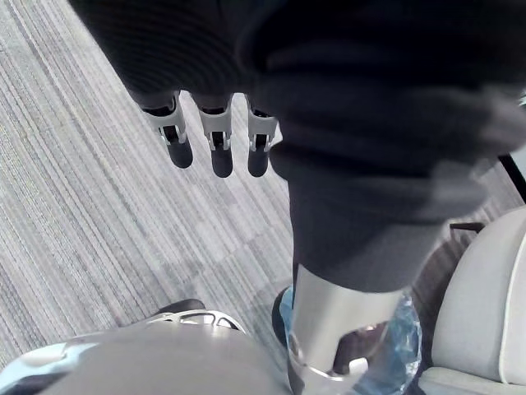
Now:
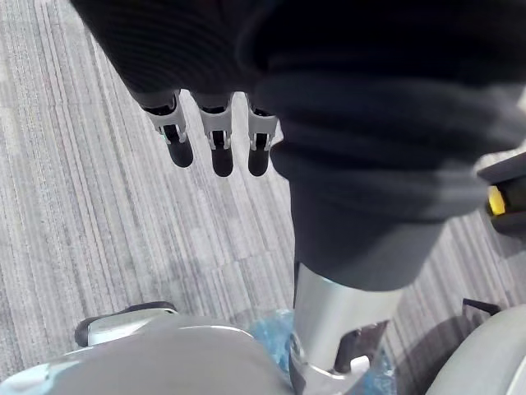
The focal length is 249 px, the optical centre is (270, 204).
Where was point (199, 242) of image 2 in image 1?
[207, 235]
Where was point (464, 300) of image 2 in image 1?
[451, 225]
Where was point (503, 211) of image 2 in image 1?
hidden
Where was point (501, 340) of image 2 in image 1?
[491, 252]
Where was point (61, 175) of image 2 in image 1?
[55, 201]
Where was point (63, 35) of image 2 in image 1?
[10, 61]
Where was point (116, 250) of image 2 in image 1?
[132, 262]
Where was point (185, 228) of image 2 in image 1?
[190, 225]
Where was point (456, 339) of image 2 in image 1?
[451, 261]
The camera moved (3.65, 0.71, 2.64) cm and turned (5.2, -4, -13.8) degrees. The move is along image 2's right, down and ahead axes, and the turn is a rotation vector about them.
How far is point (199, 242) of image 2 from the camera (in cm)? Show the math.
Same point in image 1: (207, 235)
Lens distortion: small
Corrected for the turn = (207, 235) rotated by (-5.2, 4, 13.8) degrees = (216, 243)
Shift in x = 216 - 199 = 17 px
Pixels from centre = 216 - 270 = -54 px
Depth = (focal length * move right - pixels from centre * move ahead) / shift = (249 * 3.65 - (-54) * 2.64) / 17 = (908.85 - (-142.56)) / 17 = 1051.41 / 17 = 61.8 cm
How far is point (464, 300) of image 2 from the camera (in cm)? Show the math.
Same point in image 1: (451, 225)
Lens distortion: small
Corrected for the turn = (451, 225) rotated by (-5.2, 4, 13.8) degrees = (469, 298)
Shift in x = 469 - 464 = 5 px, too small to triangulate
Estimated depth: about 98.7 cm
